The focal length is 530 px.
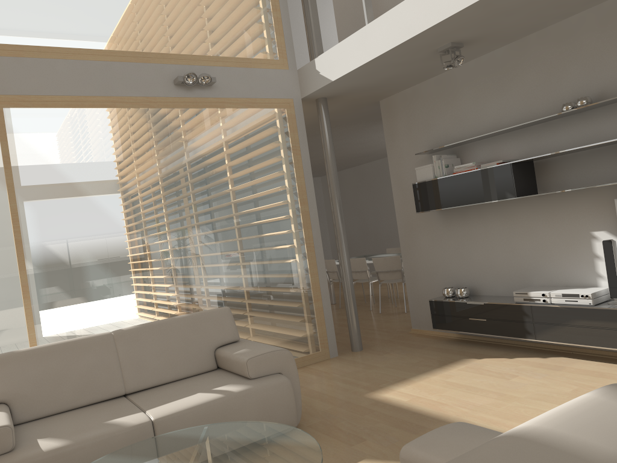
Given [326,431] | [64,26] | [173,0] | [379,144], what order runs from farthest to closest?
[379,144] → [173,0] → [64,26] → [326,431]

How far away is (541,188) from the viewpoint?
15.0ft

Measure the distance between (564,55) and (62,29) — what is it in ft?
13.3

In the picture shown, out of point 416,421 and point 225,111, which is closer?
point 416,421

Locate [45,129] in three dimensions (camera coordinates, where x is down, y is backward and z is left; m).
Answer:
(-0.81, -4.25, 2.09)

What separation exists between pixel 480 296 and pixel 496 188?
115 centimetres

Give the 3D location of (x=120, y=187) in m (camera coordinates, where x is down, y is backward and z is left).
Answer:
(-0.37, -4.52, 1.59)

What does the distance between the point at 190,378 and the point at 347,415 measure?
1139 millimetres

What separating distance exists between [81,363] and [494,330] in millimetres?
3422

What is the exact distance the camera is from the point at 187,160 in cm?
485

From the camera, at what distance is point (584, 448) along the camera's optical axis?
3.55 feet

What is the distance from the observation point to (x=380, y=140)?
919cm

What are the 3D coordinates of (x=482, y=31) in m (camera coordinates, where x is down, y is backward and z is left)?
(-1.59, -4.24, -1.39)

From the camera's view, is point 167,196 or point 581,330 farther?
point 167,196

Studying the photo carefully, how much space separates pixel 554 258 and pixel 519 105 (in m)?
1.37

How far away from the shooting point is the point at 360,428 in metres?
3.50

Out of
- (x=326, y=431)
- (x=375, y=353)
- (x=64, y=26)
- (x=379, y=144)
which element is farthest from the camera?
(x=379, y=144)

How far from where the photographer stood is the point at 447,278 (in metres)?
5.62

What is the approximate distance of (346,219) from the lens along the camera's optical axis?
44.0 ft

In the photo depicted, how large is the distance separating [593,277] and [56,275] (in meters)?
4.28

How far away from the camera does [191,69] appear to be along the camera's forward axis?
16.2ft

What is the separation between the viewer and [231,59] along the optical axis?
16.9ft

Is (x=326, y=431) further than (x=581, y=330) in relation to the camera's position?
No
